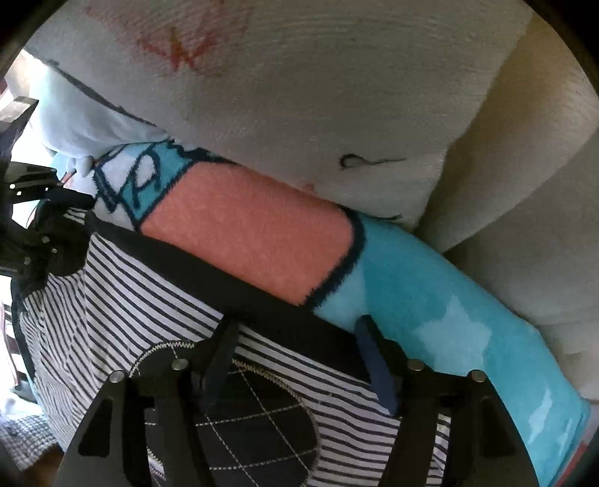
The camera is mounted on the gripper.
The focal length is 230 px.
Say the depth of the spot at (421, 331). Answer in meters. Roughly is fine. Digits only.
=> 0.11
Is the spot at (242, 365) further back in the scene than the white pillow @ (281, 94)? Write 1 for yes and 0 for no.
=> 1
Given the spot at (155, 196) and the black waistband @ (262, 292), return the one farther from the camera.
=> spot at (155, 196)
